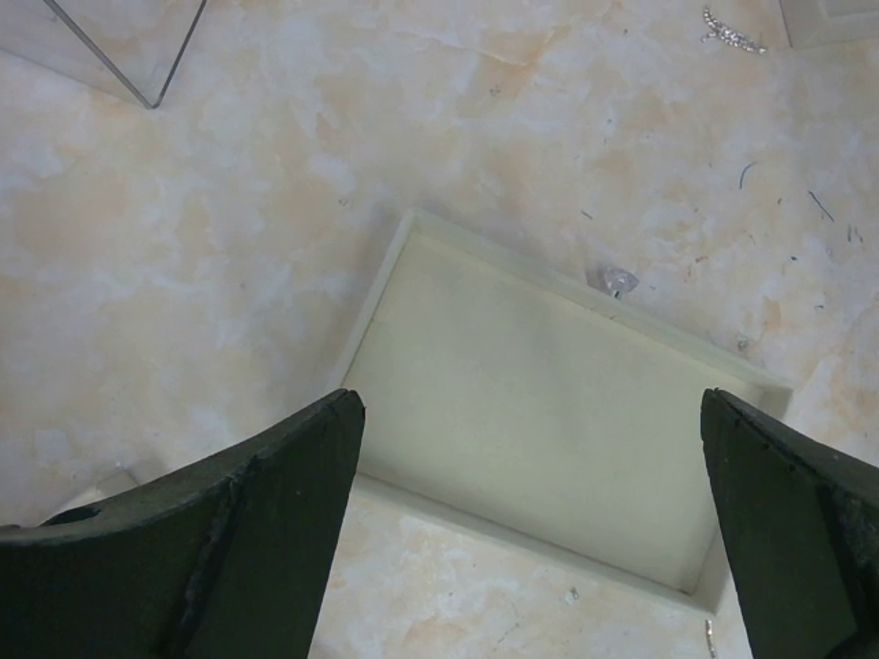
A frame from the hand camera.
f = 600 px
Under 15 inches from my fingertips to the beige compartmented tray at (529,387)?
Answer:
Yes.
